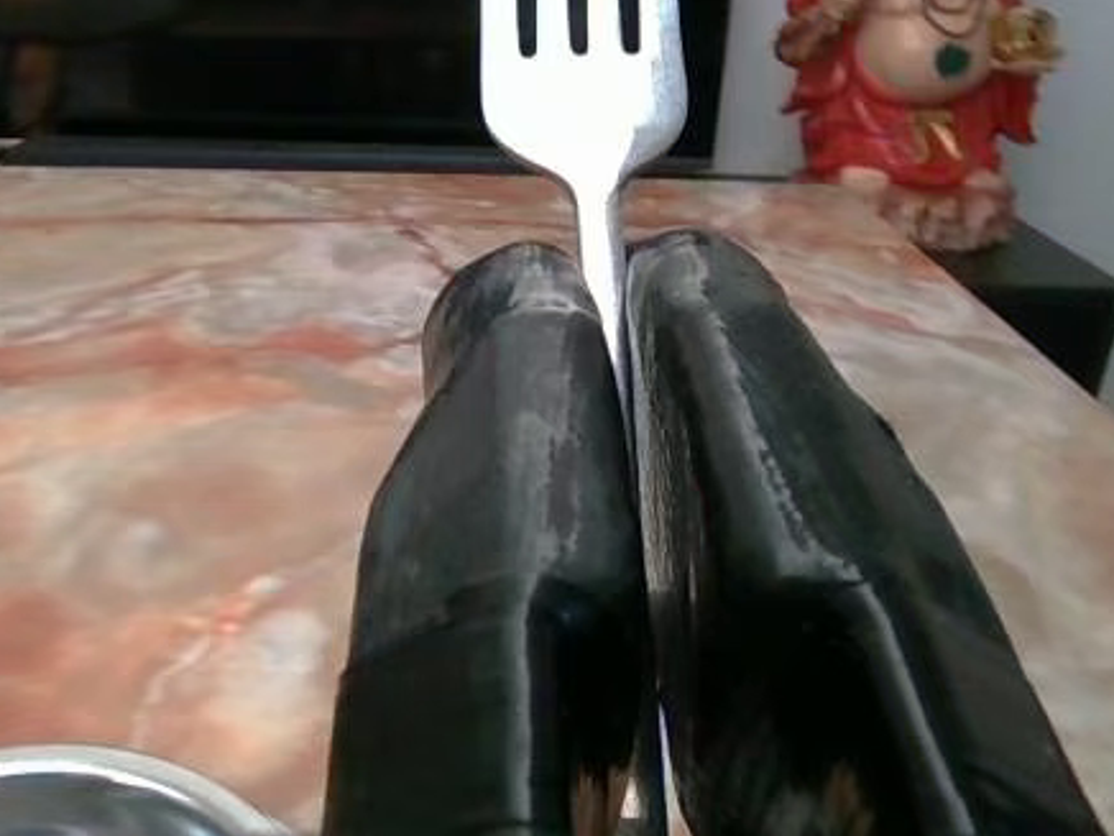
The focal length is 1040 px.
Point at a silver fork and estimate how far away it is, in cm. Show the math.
Position in the image: (588, 116)
Endpoints: (481, 95), (682, 78)
Apparent size = √((682 - 481)² + (95 - 78)²) = 202 px
True size ≈ 2.2 cm
Depth = focal length · true size / apparent size = 1040 · 2.2 / 202 = 11.3 cm
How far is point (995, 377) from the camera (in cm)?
54.7
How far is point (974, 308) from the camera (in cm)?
64.0
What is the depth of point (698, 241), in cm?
9.5
